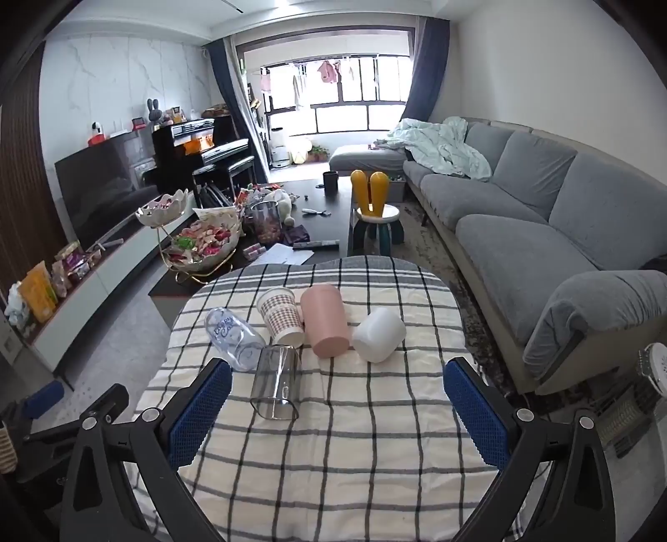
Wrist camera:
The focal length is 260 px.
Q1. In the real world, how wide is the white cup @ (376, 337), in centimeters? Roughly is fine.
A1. Just about 8 cm.

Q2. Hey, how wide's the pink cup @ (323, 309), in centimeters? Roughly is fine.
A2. The pink cup @ (323, 309): about 7 cm.

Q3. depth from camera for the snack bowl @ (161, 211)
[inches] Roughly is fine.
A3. Somewhere near 24 in.

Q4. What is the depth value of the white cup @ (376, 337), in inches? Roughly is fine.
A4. It's 14 in away.

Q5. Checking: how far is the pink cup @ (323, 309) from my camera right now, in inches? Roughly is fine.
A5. Estimated at 16 in.

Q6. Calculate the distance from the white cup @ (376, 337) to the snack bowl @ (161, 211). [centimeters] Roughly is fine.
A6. Around 69 cm, point to point.

